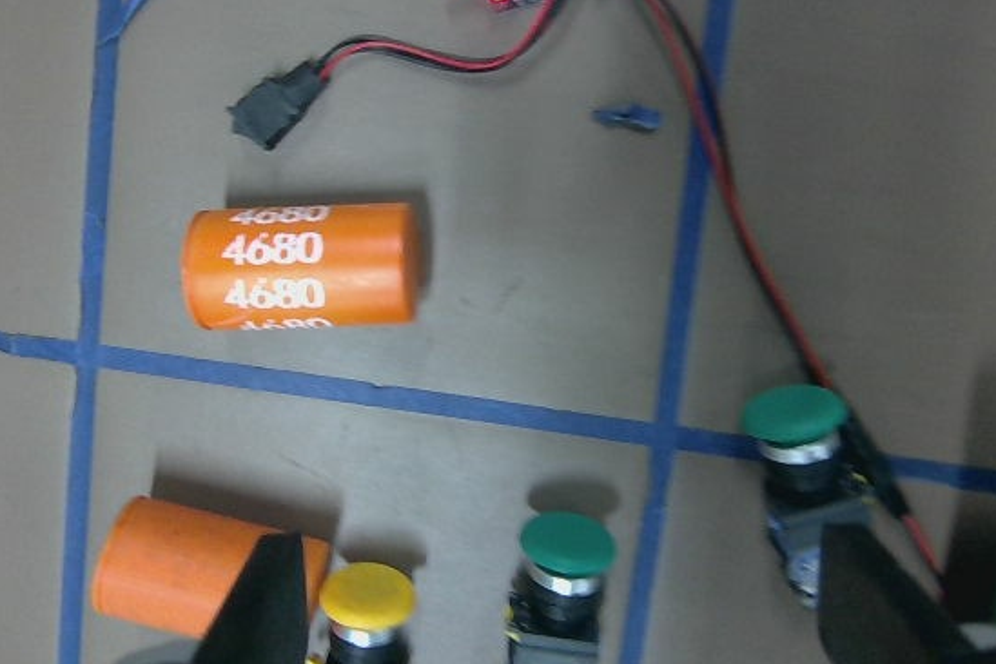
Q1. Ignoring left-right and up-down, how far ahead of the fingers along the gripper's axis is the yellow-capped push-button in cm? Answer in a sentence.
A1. Moving straight along its axis, the tool tip reaches the level of the yellow-capped push-button after 16.3 cm.

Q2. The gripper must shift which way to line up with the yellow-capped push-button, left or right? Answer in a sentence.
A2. To bring the tool in line with the yellow-capped push-button, nudge it left.

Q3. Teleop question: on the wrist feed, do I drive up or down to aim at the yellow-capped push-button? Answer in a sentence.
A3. From the wrist cam's viewpoint, getting the tool on the yellow-capped push-button means going down.

